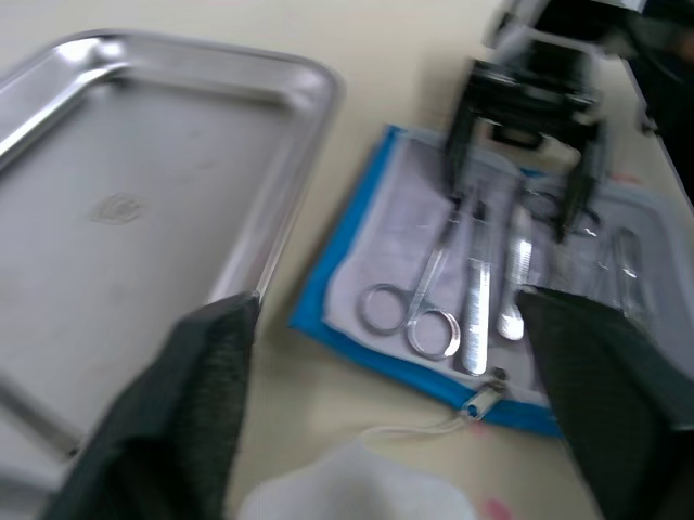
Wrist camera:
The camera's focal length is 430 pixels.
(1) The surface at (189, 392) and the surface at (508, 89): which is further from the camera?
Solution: The surface at (508, 89).
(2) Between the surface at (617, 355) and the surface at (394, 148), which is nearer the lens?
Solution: The surface at (617, 355).
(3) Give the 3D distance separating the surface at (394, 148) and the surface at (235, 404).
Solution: 20.5 cm.
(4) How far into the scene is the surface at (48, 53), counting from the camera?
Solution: 34.8 cm.
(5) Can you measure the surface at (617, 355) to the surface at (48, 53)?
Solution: 44.6 cm.
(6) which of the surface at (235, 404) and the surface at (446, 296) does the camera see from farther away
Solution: The surface at (446, 296).
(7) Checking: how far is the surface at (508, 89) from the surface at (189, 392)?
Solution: 25.2 cm.
